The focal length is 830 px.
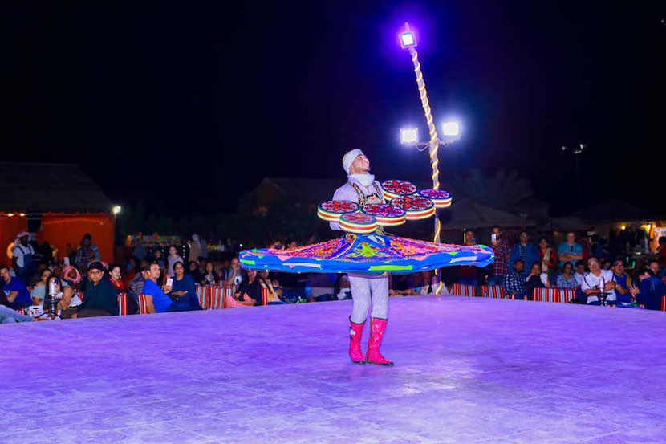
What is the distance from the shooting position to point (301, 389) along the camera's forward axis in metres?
5.65

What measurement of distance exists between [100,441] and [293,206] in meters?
38.3

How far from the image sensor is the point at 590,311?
10633 millimetres

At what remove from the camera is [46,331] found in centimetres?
891

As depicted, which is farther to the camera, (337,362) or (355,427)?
(337,362)

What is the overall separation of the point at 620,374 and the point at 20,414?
4156mm

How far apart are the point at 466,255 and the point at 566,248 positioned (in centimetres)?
858

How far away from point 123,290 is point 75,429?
817 centimetres

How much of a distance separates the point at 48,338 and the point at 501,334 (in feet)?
15.0

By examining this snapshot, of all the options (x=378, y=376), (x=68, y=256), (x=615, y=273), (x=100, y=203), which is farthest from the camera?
(x=100, y=203)

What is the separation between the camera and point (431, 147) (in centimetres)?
1307

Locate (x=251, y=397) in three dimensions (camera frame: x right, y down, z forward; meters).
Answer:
(-0.53, 1.14, 5.39)

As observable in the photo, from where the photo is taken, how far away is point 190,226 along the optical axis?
38.2 meters

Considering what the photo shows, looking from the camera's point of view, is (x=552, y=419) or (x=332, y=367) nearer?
(x=552, y=419)

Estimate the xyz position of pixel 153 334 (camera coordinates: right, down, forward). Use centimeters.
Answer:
(-188, 117, 870)

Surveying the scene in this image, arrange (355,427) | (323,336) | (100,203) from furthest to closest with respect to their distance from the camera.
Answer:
(100,203) → (323,336) → (355,427)

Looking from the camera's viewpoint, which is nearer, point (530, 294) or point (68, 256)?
point (530, 294)

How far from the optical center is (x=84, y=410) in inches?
199

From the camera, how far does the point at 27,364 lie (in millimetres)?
6836

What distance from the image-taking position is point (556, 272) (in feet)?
50.4

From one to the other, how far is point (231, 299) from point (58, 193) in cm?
1646

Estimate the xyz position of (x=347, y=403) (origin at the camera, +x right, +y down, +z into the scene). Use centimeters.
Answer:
(9, 113, 520)

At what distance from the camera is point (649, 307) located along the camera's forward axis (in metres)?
11.3
